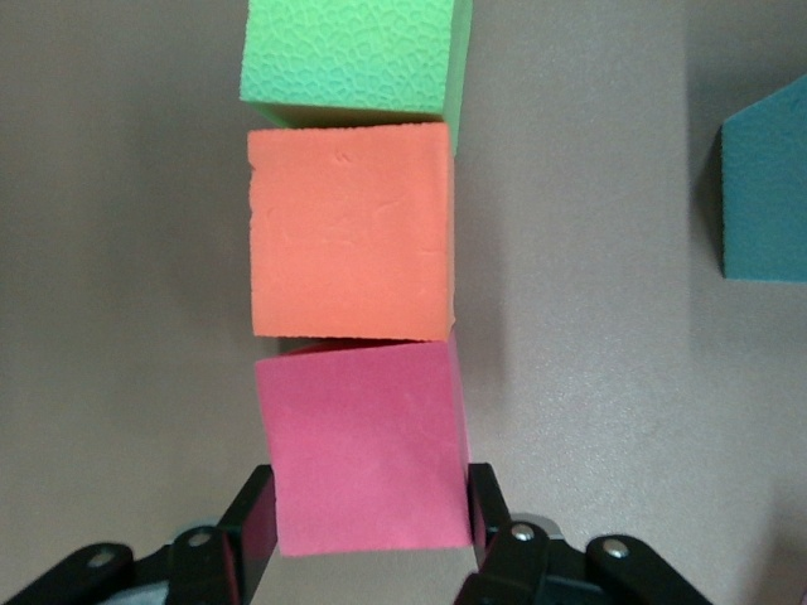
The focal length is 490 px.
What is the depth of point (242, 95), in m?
0.141
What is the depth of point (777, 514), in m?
0.186
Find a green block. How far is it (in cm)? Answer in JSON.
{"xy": [325, 62], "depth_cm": 13.8}
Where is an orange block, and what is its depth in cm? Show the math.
Pixel: (351, 230)
Endpoints: (351, 129), (351, 337)
Span in pixels = 337 − 129 = 208 px
Physical span ≈ 5.9 cm
Depth = focal length × physical span / span in pixels = 490 × 5.9 / 208 = 13.9 cm
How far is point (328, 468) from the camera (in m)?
0.142
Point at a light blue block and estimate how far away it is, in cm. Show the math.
Pixel: (766, 135)
Endpoints: (764, 98), (764, 280)
Span in pixels = 280 − 98 = 182 px
Physical span ≈ 5.7 cm
Depth = focal length × physical span / span in pixels = 490 × 5.7 / 182 = 15.3 cm
